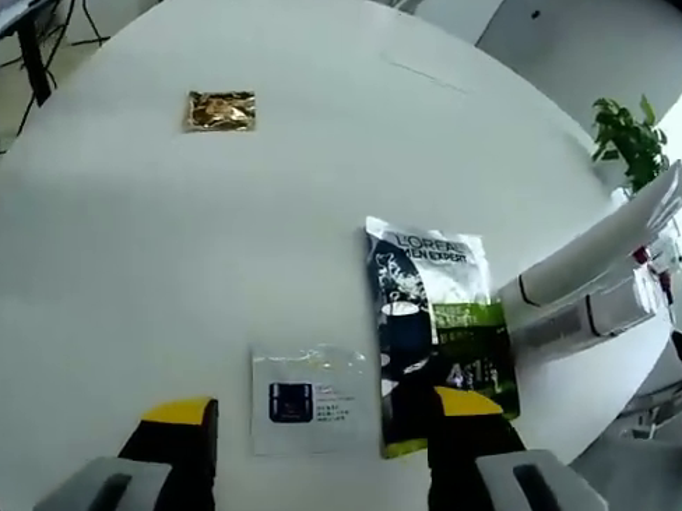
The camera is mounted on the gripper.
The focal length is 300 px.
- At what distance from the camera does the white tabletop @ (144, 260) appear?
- 0.150 m.
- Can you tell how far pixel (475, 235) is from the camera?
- 0.256 m.
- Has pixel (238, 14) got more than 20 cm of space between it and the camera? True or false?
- True.
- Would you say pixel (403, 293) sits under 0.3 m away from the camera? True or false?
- True.
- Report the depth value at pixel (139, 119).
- 0.197 m.
